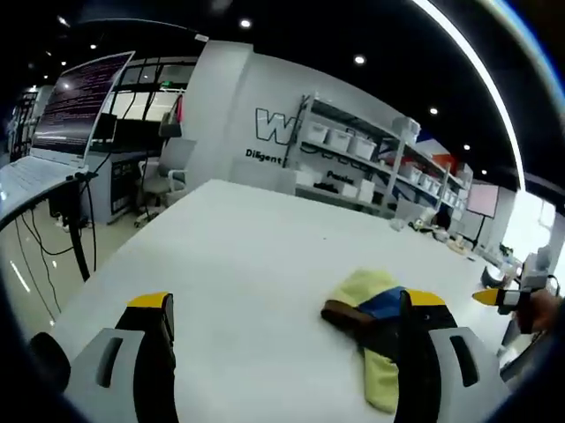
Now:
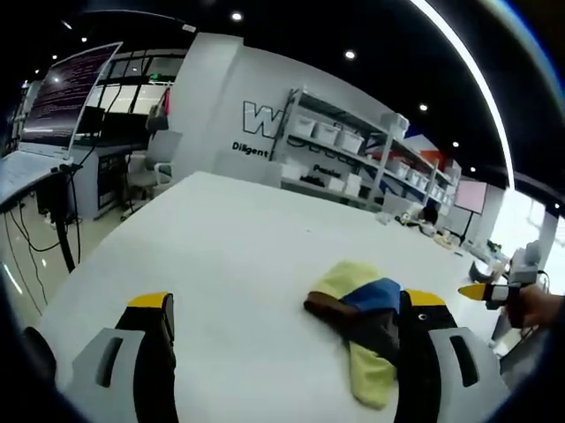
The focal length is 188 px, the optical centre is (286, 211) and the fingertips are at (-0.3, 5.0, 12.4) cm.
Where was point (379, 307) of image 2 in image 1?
[394, 315]
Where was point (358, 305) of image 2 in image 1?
[374, 313]
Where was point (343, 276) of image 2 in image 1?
[360, 284]
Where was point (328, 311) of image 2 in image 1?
[345, 319]
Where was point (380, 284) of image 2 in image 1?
[394, 292]
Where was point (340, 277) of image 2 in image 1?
[356, 285]
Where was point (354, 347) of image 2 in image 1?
[369, 354]
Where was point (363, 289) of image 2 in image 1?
[378, 298]
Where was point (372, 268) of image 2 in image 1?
[387, 276]
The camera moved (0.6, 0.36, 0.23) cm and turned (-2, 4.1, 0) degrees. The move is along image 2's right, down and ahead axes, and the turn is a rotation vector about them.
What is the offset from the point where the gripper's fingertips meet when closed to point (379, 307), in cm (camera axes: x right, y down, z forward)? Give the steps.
Match in image 1: (394, 315)
Lens distortion: too large to triangulate
Depth by eye ≈ 20.3 cm
Right of the camera ≈ 12.3 cm
Down from the camera ≈ 12.9 cm
From the fingertips = (right, down, depth) - fingertips = (12.3, 12.9, 20.3) - (-0.3, 5.0, 12.4) = (12.6, 7.9, 7.9) cm
Would the fingertips close on that exact spot? no
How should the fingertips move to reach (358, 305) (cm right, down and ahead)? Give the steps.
Match in image 1: (374, 313)
Lens distortion: too large to triangulate
Depth by eye ≈ 21.6 cm
Right of the camera ≈ 9.7 cm
Down from the camera ≈ 12.7 cm
From the fingertips = (right, down, depth) - fingertips = (9.7, 12.7, 21.6) - (-0.3, 5.0, 12.4) = (10.0, 7.7, 9.2) cm
Would the fingertips close on that exact spot? no
